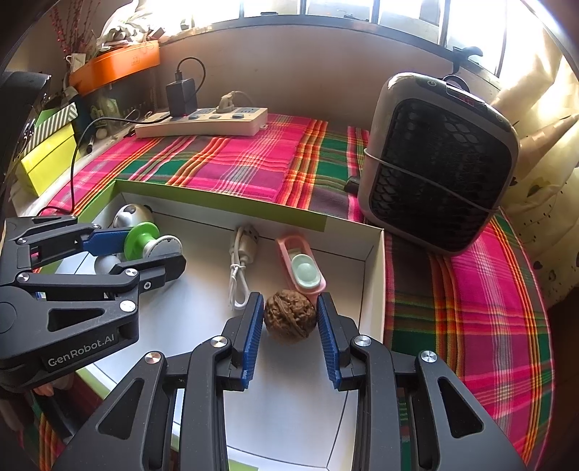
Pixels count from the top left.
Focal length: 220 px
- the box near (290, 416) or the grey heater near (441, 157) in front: The box
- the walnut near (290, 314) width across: 1.0 inches
